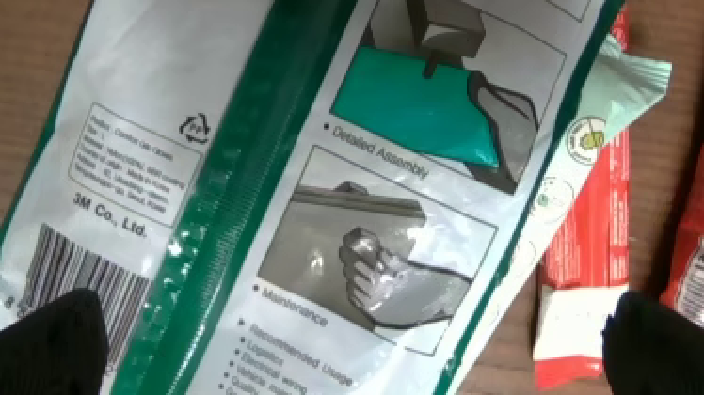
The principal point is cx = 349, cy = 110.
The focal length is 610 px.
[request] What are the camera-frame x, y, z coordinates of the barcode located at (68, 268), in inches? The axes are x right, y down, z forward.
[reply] (-3.0, 1.7, 6.4)
